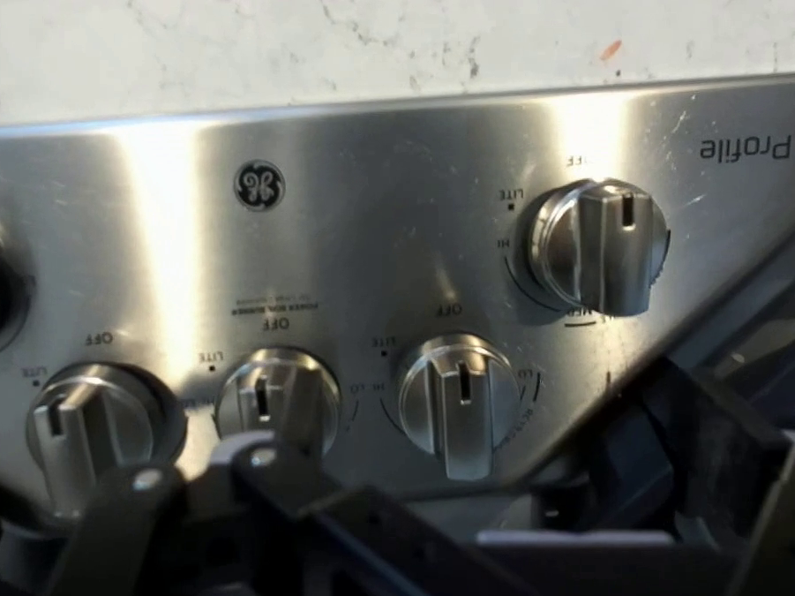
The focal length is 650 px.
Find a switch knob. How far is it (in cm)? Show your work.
Location: (601, 235)
Edge pixels: (577, 304), (618, 181)
Size in the image = sqrt((618 - 577)^2 + (304 - 181)^2) = 130 px
Physical size: about 3.9 cm
Depth = focal length * physical size / size in the image = 650 * 3.9 / 130 = 19.5 cm
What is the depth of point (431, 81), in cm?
21.6
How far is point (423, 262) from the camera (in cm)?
22.4
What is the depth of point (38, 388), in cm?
22.9
